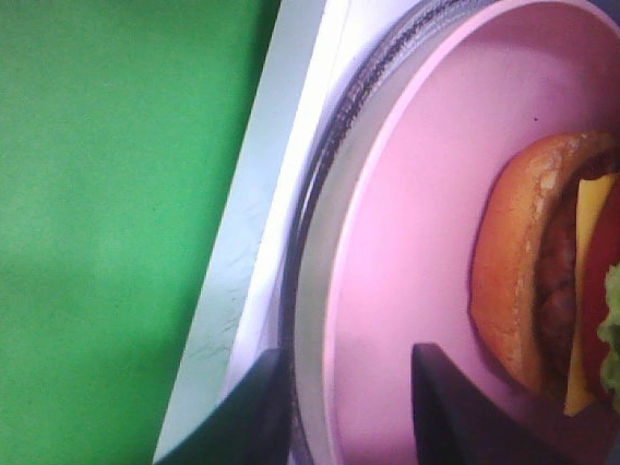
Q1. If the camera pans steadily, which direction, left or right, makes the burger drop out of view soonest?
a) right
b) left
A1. b

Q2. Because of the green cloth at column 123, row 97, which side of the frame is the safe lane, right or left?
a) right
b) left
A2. a

